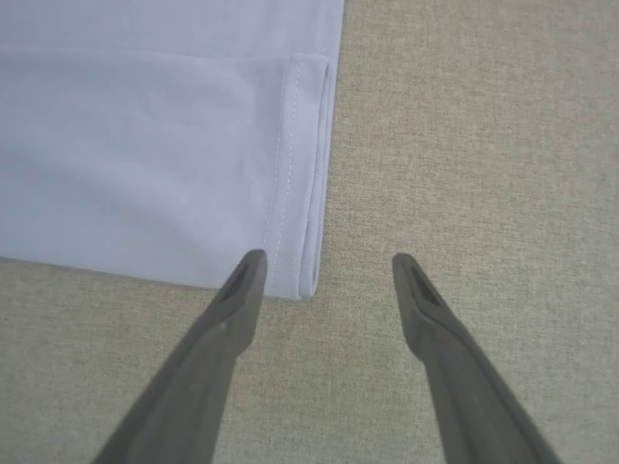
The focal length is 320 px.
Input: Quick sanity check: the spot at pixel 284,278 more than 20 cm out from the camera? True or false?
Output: false
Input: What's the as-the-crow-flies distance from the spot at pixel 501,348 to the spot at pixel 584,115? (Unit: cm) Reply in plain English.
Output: Somewhere around 12.8 cm.
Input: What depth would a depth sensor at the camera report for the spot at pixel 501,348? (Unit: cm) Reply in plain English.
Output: 14.8 cm or so.
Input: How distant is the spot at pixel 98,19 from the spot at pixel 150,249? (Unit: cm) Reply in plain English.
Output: They're about 13.0 cm apart.
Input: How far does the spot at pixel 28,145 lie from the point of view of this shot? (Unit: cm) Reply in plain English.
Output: Approximately 15.9 cm.
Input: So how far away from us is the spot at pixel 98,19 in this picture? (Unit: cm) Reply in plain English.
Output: About 16.8 cm from the camera.
